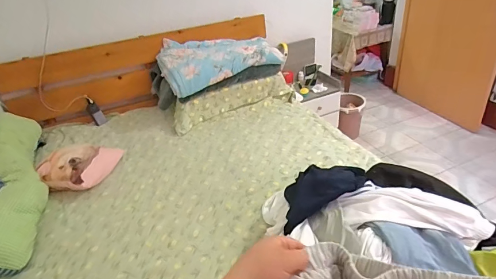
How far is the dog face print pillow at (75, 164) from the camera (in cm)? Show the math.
Edge pixels: (37, 167), (115, 167)
Real size ≈ 31.4 cm
Apparent size = 115 − 37 = 78 px
Focal length ≈ 340 px
Distance from the camera = focal length × real size ÷ apparent size = 340 × 31.4 ÷ 78 = 136.9 cm
